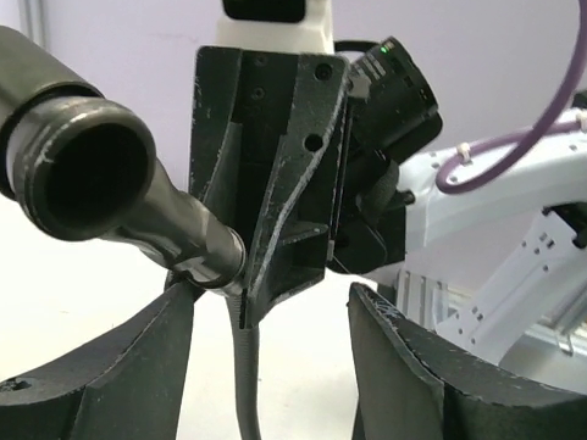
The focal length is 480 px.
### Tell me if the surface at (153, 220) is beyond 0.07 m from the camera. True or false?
True.

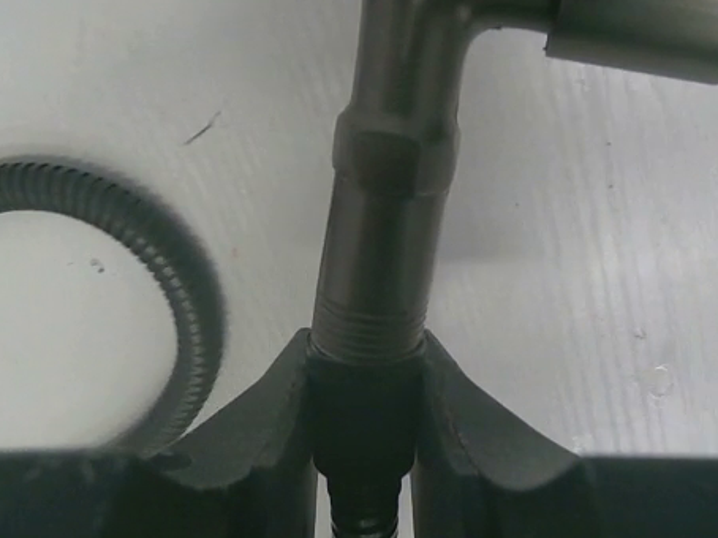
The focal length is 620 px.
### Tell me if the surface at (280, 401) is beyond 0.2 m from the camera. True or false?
False.

